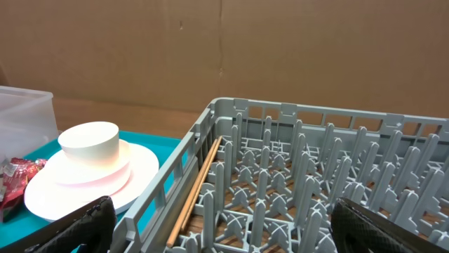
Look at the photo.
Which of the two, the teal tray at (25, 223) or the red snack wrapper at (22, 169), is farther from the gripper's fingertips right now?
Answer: red snack wrapper
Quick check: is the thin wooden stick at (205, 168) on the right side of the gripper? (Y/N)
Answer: N
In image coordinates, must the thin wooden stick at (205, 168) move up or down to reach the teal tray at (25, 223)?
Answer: down
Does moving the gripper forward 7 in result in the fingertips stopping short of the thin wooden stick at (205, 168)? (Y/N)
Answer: Y
